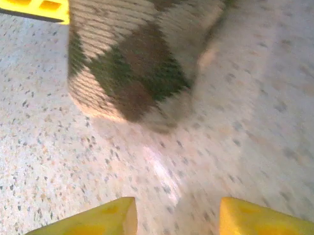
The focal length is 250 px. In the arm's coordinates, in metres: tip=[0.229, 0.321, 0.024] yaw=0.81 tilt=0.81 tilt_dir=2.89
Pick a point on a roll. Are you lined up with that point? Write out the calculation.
Roll: at (136, 58)
Spot straight below the gripper: (192, 206)
Offset right in the image: about -0.002 m
Offset up in the image: about 0.050 m
Image right, in the arm's axes = (cos(yaw), sin(yaw)) = (cos(0.81), sin(0.81)) = (0.689, 0.724)
Image up, in the arm's axes = (-sin(yaw), cos(yaw)) = (-0.724, 0.689)
Move = offset right * image right + offset up * image up = -0.002 * (0.689, 0.724) + 0.050 * (-0.724, 0.689) = (-0.038, 0.033) m
New position = tip + move = (0.229, 0.321) + (-0.038, 0.033) = (0.191, 0.354) m
Distance to move = sqrt((-0.038)^2 + 0.033^2) = 0.050 m
Lined up (within 0.02 m)? 0.050 >= 0.02, so no
